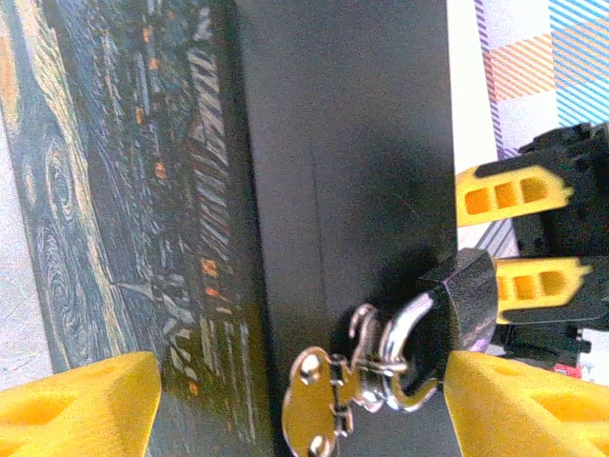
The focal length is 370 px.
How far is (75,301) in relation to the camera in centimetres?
13.9

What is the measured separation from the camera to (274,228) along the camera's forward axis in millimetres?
64

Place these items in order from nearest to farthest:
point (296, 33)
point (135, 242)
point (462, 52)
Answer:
point (296, 33)
point (135, 242)
point (462, 52)

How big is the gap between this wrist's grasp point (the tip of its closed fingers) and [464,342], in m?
0.042

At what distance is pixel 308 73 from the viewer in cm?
6.8

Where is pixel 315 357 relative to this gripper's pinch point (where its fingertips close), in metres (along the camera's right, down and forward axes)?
(0.002, -0.011, -0.021)

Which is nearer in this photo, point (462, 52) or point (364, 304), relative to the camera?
point (364, 304)

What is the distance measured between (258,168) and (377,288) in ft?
0.142

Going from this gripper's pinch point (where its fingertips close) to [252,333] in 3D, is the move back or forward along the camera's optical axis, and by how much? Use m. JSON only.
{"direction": "back", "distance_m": 0.027}

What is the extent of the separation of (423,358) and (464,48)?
0.567 metres

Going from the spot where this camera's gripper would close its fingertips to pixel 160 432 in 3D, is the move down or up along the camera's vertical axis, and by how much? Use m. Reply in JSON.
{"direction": "down", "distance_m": 0.021}

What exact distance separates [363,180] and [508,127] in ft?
2.325

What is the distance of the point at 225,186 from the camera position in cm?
6.4

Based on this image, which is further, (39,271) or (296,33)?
(39,271)

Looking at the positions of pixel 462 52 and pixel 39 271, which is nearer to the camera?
pixel 39 271

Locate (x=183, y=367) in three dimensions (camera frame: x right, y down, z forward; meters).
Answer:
(-0.027, 0.032, 0.086)

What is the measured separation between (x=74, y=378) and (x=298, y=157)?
6.3 centimetres

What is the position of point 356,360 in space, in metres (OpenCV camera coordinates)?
(0.012, 0.028, 0.080)

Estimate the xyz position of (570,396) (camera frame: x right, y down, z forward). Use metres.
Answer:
(0.051, 0.031, 0.069)

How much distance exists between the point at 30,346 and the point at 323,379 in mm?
181

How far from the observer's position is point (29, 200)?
0.544ft

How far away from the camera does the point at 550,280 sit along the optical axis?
6.39 inches

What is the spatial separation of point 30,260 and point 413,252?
0.185 meters

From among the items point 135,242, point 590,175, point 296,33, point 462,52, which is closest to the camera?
point 296,33

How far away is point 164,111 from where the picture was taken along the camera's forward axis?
2.83 inches

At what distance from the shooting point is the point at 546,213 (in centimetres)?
19.3

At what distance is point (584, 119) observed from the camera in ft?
1.939
